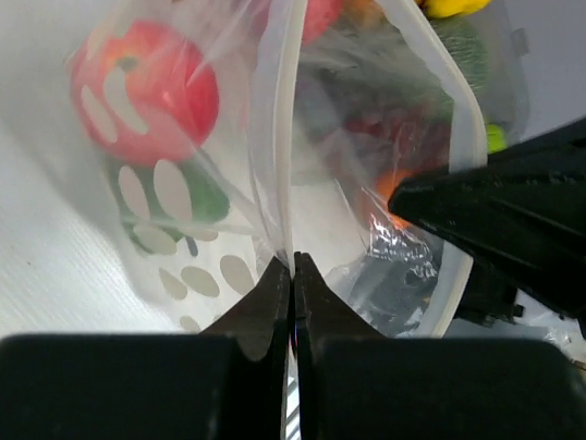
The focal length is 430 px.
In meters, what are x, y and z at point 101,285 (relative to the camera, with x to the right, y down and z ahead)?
(-0.156, 0.054, 0.350)

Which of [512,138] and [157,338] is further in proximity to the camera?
[512,138]

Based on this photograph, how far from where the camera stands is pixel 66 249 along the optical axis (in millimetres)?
332

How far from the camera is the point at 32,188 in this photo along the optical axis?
12.38 inches

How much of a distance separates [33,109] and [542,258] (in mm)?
337

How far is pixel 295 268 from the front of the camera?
0.127m

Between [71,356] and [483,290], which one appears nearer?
[71,356]

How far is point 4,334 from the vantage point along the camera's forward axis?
0.315 meters

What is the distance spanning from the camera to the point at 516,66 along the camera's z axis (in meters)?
0.527

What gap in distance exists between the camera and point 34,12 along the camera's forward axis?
11.96 inches

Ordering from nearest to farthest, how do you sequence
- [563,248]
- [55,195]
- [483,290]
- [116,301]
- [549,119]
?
1. [563,248]
2. [55,195]
3. [116,301]
4. [483,290]
5. [549,119]

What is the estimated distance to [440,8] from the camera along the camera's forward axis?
0.393 meters

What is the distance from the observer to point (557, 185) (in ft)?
0.461

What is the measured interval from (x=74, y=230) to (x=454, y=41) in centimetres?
38.0

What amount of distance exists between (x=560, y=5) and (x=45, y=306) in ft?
2.231

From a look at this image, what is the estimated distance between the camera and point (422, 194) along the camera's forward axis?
16.3 cm

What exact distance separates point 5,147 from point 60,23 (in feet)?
0.331

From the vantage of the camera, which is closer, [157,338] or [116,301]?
[157,338]

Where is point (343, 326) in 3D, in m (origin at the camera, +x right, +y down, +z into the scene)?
(0.010, 0.021, 0.084)

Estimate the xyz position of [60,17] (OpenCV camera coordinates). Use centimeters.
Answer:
(-17.4, -15.1, 31.3)

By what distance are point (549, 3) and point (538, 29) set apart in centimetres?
3.7

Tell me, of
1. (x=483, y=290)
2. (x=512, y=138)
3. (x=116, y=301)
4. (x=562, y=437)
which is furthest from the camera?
(x=512, y=138)

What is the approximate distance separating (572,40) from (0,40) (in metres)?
0.651
